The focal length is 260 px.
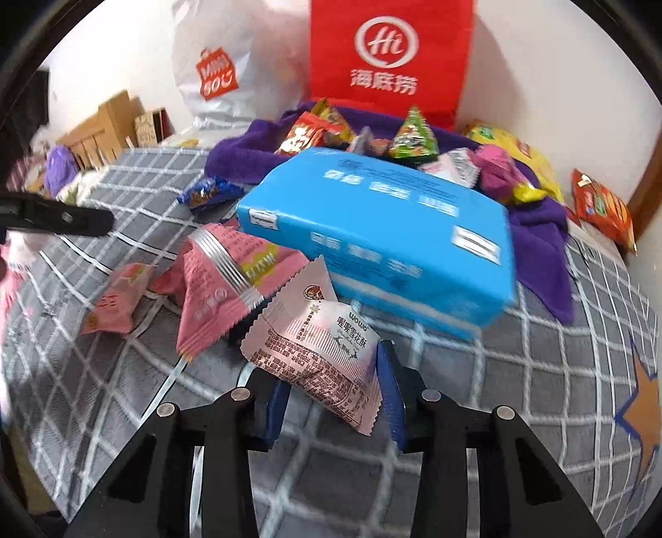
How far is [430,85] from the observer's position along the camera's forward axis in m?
0.250

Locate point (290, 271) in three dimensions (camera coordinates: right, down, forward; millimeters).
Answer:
(-24, -6, 132)

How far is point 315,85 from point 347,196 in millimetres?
318

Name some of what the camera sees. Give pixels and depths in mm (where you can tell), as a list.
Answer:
- pale pink snowflake-crisp packet (319, 344): 89 mm
- red chip bag (604, 211)
- blue tissue pack (381, 236): 116 mm
- banded pink packet (219, 286): 115 mm

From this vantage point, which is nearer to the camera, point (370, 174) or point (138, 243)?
point (370, 174)

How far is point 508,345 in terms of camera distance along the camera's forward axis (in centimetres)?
14.1

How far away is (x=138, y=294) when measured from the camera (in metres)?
0.145

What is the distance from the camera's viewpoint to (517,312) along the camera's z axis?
0.156m

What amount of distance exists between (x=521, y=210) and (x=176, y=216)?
35.4cm

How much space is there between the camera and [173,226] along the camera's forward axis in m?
0.201

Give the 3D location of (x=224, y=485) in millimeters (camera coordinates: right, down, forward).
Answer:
(-25, 46, 40)

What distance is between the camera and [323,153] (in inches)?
6.33

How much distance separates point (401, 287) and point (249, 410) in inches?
3.61

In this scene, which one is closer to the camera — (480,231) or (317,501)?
(317,501)

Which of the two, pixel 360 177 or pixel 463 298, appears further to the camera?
pixel 360 177

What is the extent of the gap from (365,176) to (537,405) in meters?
0.185

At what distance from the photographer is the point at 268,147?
0.816ft

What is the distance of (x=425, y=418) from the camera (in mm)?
67
